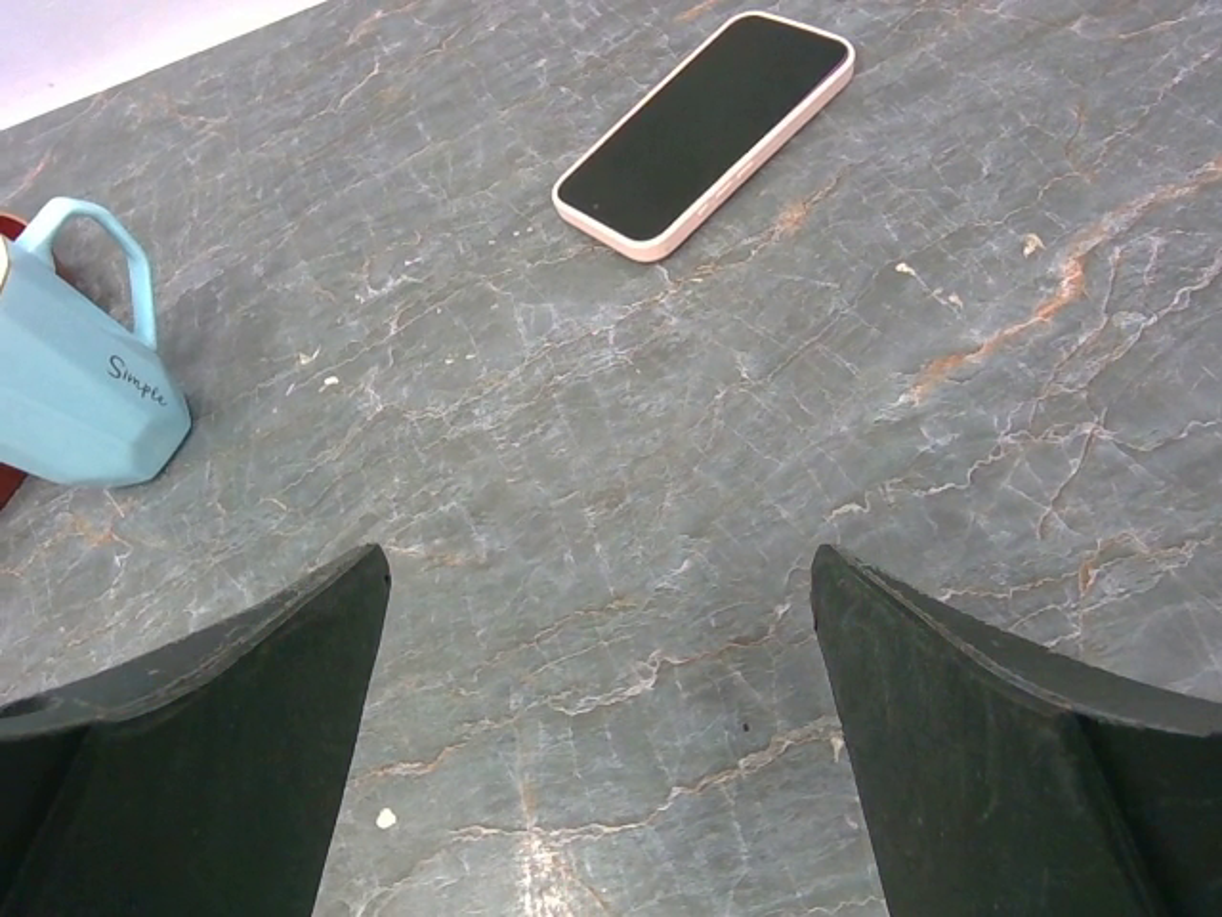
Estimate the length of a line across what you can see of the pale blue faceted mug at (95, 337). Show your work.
True size ≈ 12.6 cm
Edge pixels: (95, 205), (95, 484)
Apparent size = 484 - 205 = 279 px
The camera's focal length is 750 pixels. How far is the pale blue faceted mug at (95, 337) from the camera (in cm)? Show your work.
Distance = focal length · true size / apparent size = 750 · 12.6 / 279 = 33.9 cm
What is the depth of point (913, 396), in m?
0.277
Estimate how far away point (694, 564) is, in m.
0.273
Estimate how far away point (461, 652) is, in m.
0.283
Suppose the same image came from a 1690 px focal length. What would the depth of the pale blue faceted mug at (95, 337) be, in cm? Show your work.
Distance = focal length · true size / apparent size = 1690 · 12.6 / 279 = 76.3 cm
